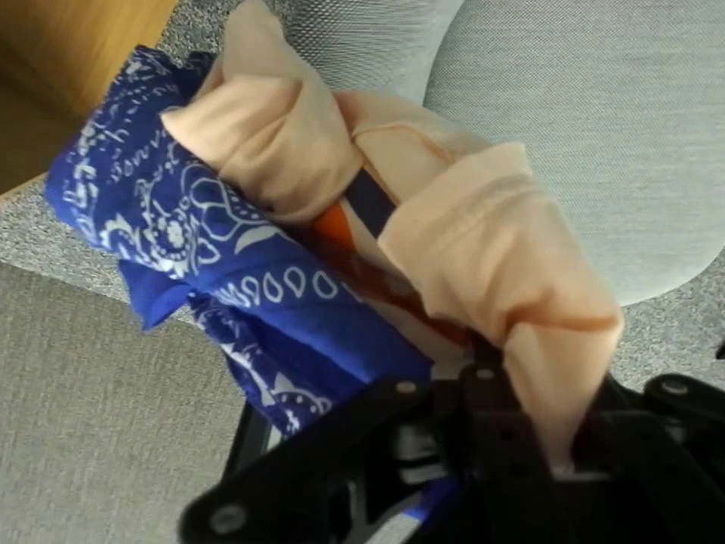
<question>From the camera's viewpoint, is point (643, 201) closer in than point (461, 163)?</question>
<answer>No</answer>
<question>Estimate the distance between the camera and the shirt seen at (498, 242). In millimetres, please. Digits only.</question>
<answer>138</answer>
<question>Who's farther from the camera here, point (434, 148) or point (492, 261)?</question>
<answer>point (434, 148)</answer>
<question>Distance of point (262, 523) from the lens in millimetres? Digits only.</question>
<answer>84</answer>
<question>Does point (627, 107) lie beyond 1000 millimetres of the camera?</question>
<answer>No</answer>
